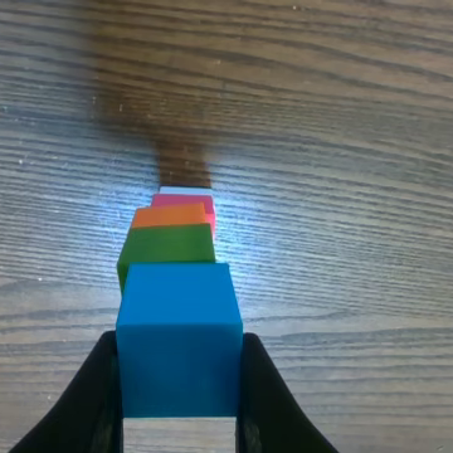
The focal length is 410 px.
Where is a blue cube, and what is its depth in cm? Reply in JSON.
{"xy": [178, 326], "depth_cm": 8.3}
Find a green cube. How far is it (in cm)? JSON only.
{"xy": [159, 244], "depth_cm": 12.0}
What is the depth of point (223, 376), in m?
0.086
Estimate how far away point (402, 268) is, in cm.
21.8
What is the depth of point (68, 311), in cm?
23.1
